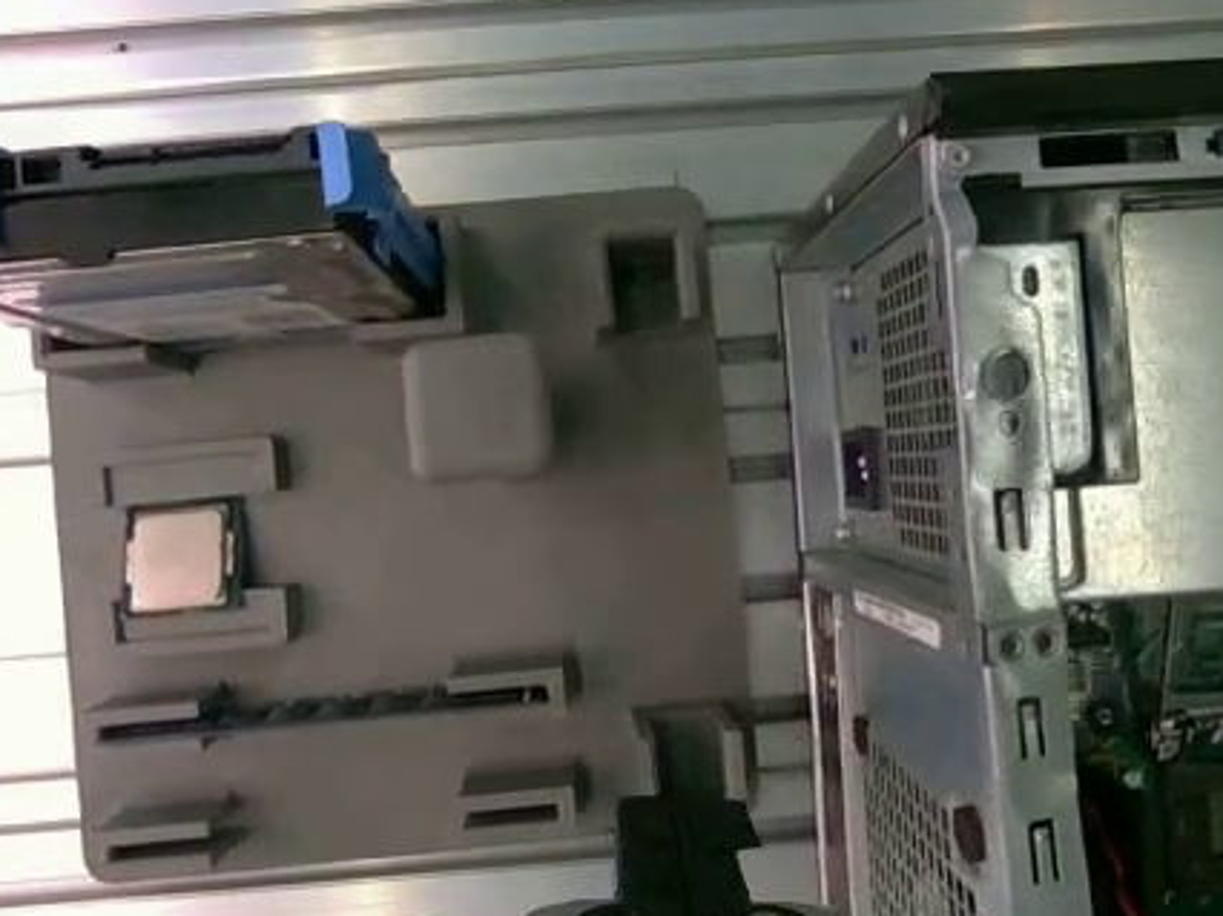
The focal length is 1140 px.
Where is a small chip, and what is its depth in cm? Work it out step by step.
Location: (185, 544)
Edge pixels: (127, 563), (232, 554)
Size in pixels = √((232 - 127)² + (563 - 554)²) = 105 px
Physical size ≈ 3.3 cm
Distance = focal length · physical size / size in pixels = 1140 · 3.3 / 105 = 35.8 cm
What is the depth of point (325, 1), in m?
0.383
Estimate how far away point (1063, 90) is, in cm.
21.2
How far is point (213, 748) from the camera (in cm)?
36.2
